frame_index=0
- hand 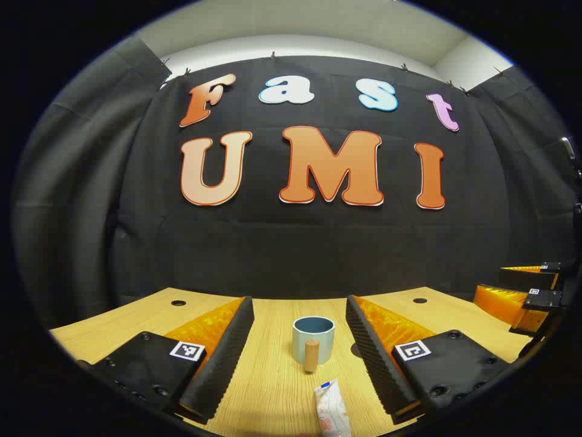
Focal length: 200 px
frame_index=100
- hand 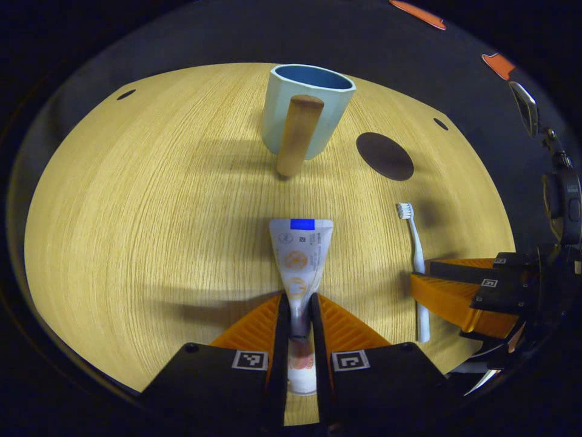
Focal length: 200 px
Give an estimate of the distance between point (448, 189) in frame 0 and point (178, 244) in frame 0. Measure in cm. About 118.8 cm, straight-line.
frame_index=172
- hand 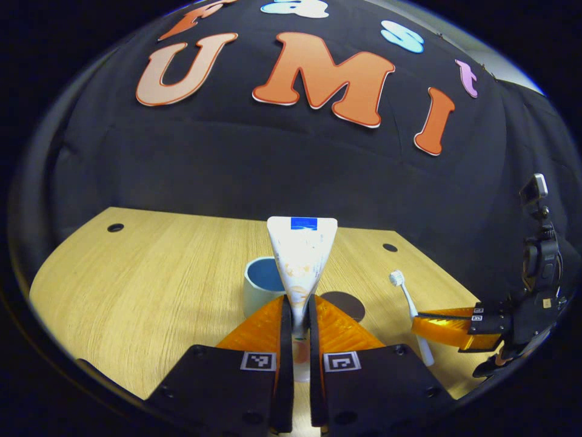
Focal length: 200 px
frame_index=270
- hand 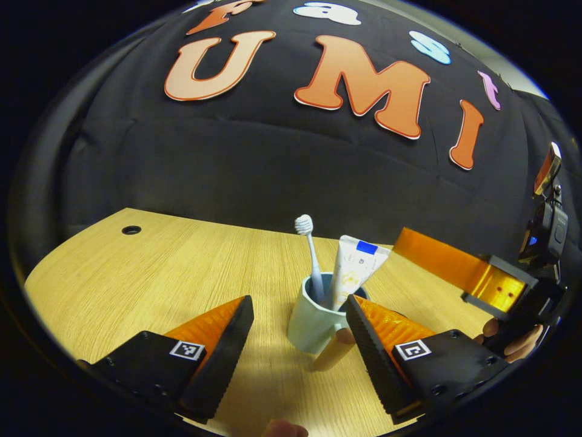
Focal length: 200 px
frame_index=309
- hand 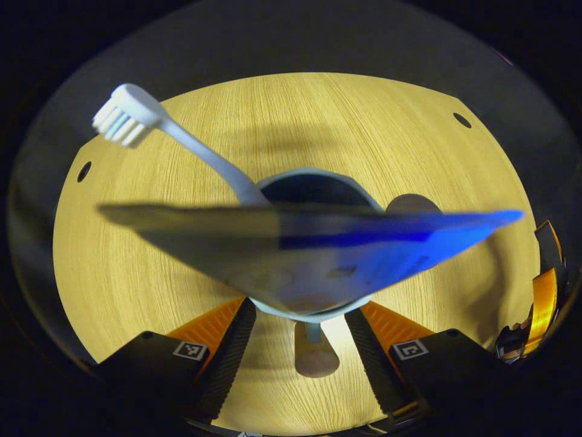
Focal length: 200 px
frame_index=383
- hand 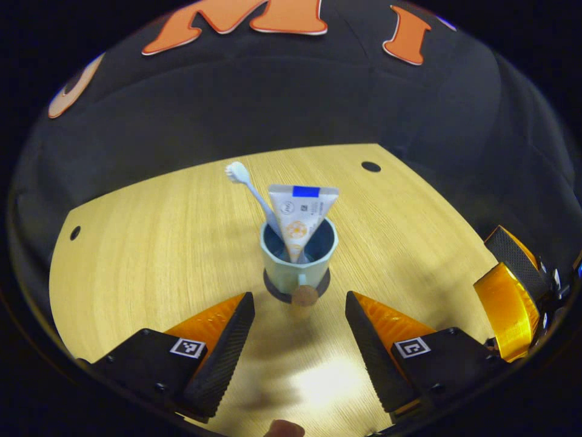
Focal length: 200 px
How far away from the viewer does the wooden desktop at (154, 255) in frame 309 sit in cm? Close to 24.0 cm.
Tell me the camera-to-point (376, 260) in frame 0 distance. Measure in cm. 66.2 cm from the camera.
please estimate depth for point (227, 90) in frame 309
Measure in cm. Close to 32.6 cm.
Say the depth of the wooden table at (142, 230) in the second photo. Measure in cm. It's about 16.9 cm away.
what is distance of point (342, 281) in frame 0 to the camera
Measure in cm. I'd say 66.4 cm.
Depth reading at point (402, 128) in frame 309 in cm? About 28.2 cm from the camera.
